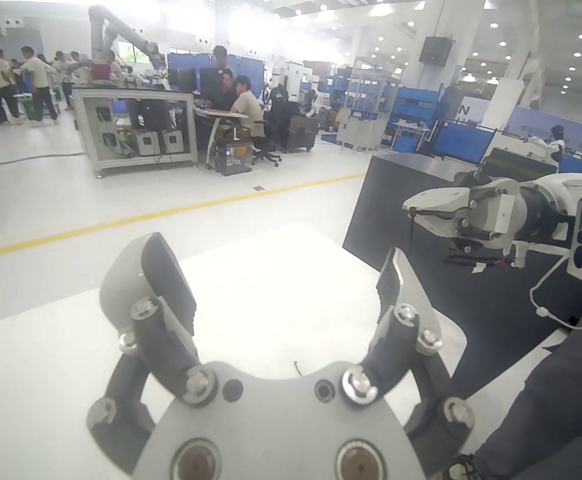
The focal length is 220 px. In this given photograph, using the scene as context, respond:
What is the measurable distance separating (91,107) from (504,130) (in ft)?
23.366

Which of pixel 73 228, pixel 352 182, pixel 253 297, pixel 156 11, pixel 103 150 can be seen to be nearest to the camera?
pixel 253 297

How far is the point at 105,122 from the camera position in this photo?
2275mm

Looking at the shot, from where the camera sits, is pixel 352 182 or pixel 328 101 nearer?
pixel 352 182

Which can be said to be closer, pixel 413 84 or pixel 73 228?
pixel 73 228

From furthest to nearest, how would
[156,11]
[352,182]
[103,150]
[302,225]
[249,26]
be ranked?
[249,26] → [156,11] → [352,182] → [103,150] → [302,225]

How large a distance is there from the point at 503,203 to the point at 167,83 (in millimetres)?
3994

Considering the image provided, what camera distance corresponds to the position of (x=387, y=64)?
16.238 feet

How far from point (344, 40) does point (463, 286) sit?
26.427 ft

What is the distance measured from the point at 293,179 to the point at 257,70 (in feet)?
9.444

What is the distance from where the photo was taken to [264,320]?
46.8 centimetres

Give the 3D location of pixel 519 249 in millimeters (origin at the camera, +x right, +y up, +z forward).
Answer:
(290, -12, 245)

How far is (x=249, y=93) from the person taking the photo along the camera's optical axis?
2.824 m

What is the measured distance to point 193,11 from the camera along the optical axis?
512.1 centimetres

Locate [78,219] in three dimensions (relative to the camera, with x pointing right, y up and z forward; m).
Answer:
(-1.752, 0.173, 1.781)

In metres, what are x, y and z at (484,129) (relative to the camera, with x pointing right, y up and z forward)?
(4.501, 2.453, 4.508)

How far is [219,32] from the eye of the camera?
546.1 cm

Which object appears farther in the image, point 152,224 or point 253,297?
point 152,224

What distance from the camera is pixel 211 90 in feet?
8.640

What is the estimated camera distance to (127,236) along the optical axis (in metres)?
1.693

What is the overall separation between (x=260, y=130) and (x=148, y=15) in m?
4.902

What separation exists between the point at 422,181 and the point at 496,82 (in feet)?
21.858

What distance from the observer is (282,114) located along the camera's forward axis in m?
3.600
